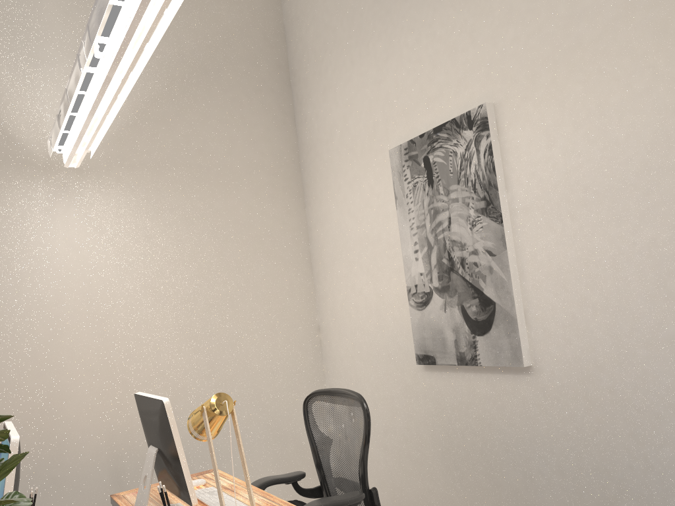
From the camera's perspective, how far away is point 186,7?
3892 millimetres

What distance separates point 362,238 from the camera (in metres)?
3.58

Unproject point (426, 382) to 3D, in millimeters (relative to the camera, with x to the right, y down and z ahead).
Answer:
(481, 649, 3146)

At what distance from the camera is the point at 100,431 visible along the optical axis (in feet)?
10.7

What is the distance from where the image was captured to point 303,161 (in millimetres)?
4147

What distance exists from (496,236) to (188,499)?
167cm

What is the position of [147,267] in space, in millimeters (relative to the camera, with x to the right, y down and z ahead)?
(-1145, 35, 3530)

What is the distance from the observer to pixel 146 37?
1.82 m

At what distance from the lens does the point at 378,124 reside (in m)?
3.38

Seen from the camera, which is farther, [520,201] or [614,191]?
[520,201]

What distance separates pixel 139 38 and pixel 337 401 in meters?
1.84

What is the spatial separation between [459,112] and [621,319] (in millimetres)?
1237

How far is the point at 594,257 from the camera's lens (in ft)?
7.41

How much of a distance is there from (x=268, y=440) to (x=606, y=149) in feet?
8.75

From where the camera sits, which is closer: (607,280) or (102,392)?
(607,280)

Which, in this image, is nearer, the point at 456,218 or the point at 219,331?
the point at 456,218

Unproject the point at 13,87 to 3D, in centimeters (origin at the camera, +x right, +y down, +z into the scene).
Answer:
(-182, -98, 328)

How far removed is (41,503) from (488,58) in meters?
3.17

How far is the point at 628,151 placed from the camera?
212 cm

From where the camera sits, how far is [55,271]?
10.7ft

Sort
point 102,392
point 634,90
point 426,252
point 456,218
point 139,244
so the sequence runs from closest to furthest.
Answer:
point 634,90
point 456,218
point 426,252
point 102,392
point 139,244

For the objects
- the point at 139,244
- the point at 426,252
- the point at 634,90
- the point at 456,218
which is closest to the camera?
the point at 634,90

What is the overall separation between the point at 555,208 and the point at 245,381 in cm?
224
